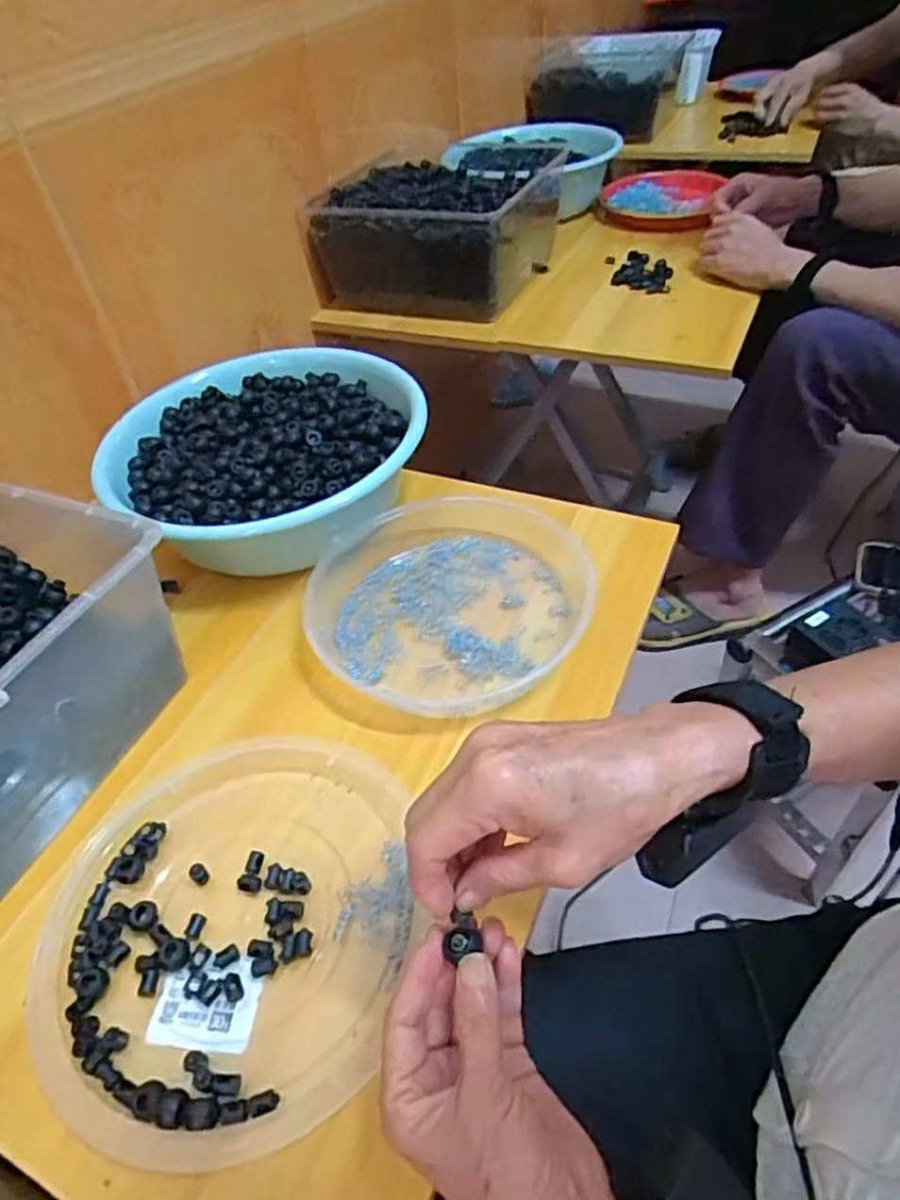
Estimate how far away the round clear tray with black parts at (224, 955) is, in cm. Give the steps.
Endpoints: (229, 746), (227, 1166)
Actual span: about 25.7 cm
Apparent span = sqrt((229 - 227)^2 + (1166 - 746)^2) = 420 px
Focal length: about 700 px
Distance = focal length * actual span / apparent span = 700 * 25.7 / 420 = 42.8 cm
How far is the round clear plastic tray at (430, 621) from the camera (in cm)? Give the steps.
Endpoints: (301, 608), (594, 606)
Actual span: about 24.2 cm
Apparent span = sqrt((594 - 301)^2 + (608 - 606)^2) = 293 px
Distance = focal length * actual span / apparent span = 700 * 24.2 / 293 = 57.8 cm
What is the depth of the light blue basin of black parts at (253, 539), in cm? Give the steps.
Endpoints: (94, 454), (414, 454)
Actual span: about 31.3 cm
Apparent span = 414 - 94 = 320 px
Distance = focal length * actual span / apparent span = 700 * 31.3 / 320 = 68.5 cm
